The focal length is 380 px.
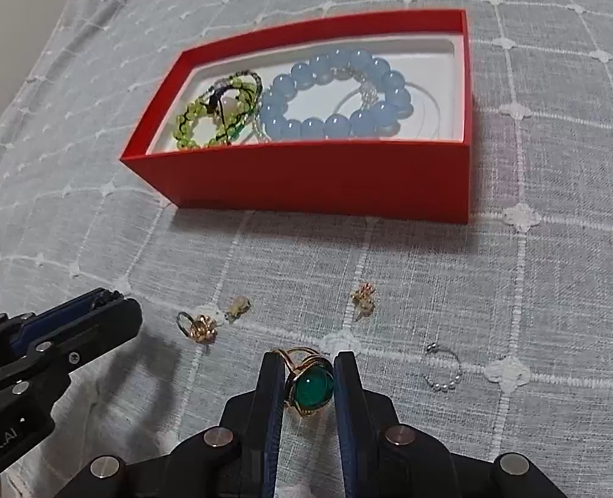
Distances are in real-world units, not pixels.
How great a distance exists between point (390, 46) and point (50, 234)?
0.318 metres

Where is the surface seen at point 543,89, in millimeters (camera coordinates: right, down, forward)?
(140, -97, 175)

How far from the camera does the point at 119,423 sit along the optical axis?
6.88 inches

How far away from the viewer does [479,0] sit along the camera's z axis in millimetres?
232

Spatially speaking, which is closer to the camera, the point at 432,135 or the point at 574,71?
the point at 432,135

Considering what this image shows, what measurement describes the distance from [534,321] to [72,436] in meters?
0.265

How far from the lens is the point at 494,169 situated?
0.542 ft

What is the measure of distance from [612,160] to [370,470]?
7.42 inches

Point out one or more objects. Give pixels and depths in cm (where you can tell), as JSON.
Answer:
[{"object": "red box", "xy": [322, 179], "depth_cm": 16.1}, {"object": "blue bead bracelet", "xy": [335, 100]}, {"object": "green bead bracelet", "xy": [216, 116]}, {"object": "green stone", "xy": [313, 386], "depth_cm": 12.3}, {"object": "thin pearl ring", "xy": [444, 372]}, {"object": "grey checked bedspread", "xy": [596, 222], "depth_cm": 13.3}]

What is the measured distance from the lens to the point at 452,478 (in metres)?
0.060

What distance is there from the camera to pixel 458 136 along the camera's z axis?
0.440ft

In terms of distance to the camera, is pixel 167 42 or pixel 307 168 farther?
pixel 167 42

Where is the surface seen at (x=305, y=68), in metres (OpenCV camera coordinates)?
(-0.001, -0.097, 0.184)

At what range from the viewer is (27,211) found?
340mm

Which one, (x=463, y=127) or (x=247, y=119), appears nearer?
(x=463, y=127)

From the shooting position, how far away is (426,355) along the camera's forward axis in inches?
5.51

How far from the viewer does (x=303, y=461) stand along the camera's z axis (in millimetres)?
137

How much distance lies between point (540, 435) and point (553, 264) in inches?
2.81
